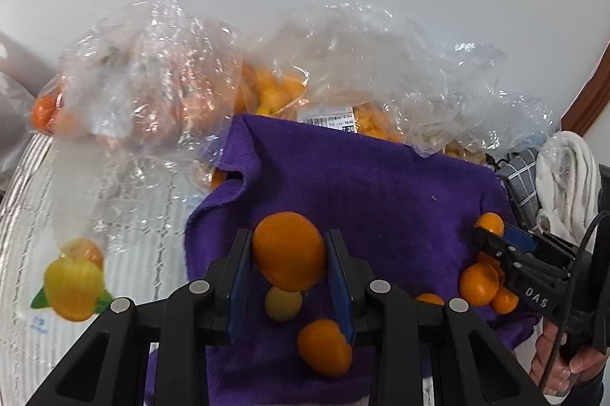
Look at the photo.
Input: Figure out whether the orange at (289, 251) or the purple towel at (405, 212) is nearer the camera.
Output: orange
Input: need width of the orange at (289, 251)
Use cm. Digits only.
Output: 3.0
